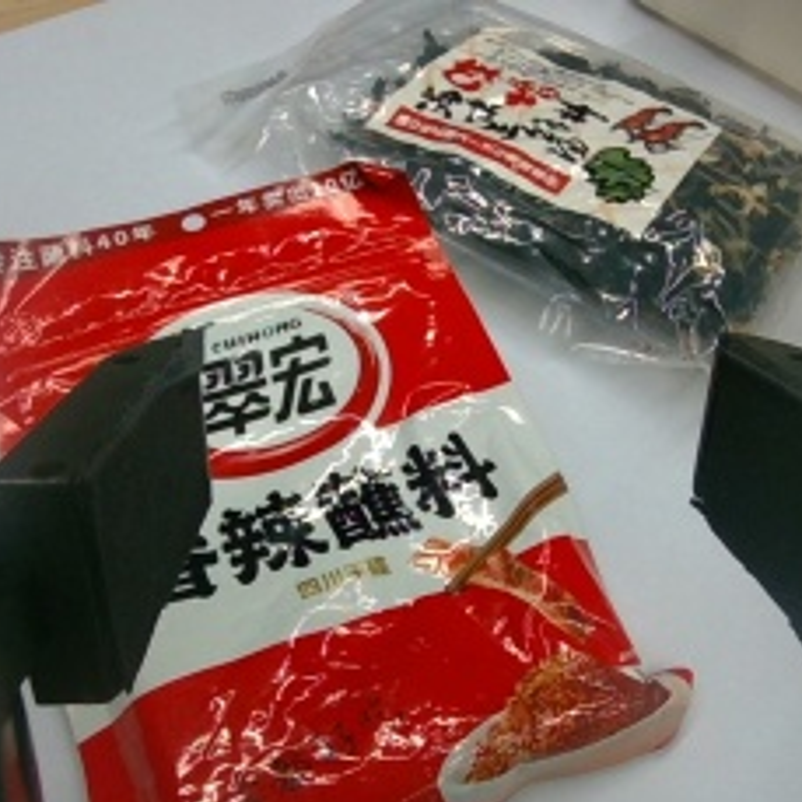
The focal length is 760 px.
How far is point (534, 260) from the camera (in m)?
0.267
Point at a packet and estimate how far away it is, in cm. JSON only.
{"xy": [635, 201], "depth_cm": 27.7}
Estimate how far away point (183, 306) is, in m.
0.248
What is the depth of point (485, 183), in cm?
28.0
